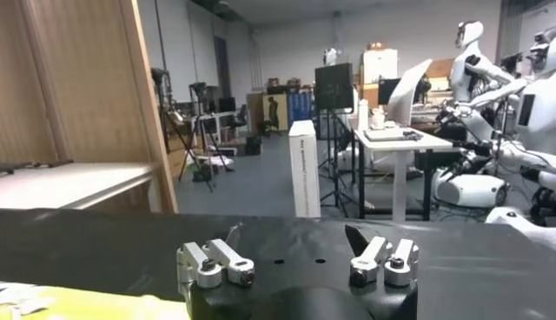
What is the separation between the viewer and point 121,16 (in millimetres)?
1452

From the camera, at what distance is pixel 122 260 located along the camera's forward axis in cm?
50.6

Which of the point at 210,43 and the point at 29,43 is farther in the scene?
the point at 210,43

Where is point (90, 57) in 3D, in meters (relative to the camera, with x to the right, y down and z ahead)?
(-1.008, -0.571, 1.517)

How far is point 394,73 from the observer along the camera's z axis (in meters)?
6.626

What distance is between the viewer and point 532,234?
4.925ft

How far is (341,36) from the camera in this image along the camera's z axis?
275.23 inches

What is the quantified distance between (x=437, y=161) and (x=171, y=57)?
542.6cm

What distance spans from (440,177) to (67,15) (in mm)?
2872

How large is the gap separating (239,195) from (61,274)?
270.1cm

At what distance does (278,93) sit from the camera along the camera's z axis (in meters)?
7.101

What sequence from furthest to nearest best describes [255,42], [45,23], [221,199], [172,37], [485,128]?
[255,42] > [172,37] > [221,199] > [485,128] > [45,23]

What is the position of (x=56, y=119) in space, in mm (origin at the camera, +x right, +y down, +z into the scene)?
(-1272, -256, 1614)

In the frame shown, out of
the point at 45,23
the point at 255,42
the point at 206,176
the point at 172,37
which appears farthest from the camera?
the point at 255,42

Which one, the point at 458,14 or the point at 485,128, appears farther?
the point at 458,14

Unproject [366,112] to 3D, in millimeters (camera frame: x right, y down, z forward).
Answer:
(551, -328, 1807)

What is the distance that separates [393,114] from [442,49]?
5.759 metres

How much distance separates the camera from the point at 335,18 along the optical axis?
22.588ft

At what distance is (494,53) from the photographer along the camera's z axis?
6767 millimetres

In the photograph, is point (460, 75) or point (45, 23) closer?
point (45, 23)

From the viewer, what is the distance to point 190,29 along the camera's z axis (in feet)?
21.655

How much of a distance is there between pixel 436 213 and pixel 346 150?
1550 mm

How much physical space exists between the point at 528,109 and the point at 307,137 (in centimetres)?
122.5
